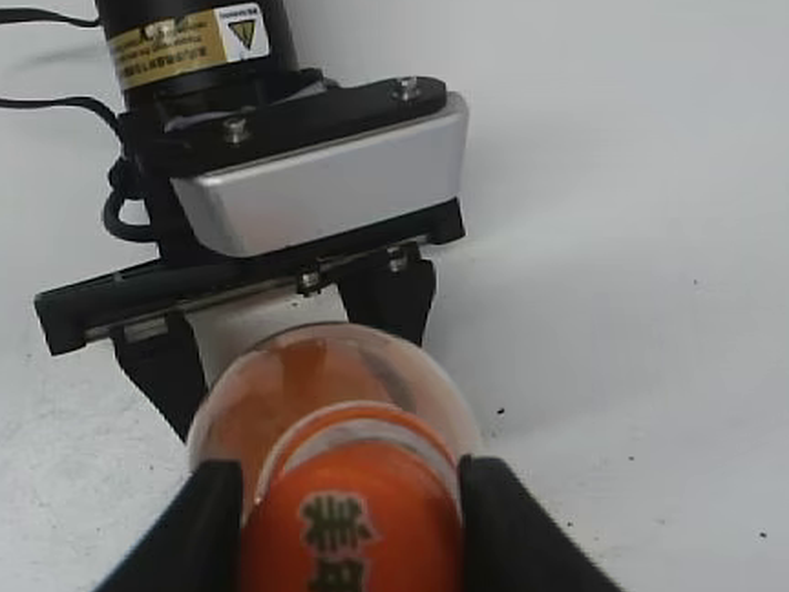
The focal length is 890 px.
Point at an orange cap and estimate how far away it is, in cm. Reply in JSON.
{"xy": [351, 545], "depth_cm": 10.3}
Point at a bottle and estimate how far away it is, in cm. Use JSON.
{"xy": [347, 428], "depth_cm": 11.7}
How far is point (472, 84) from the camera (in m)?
0.36
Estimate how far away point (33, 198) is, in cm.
35.1
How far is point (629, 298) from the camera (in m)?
0.37
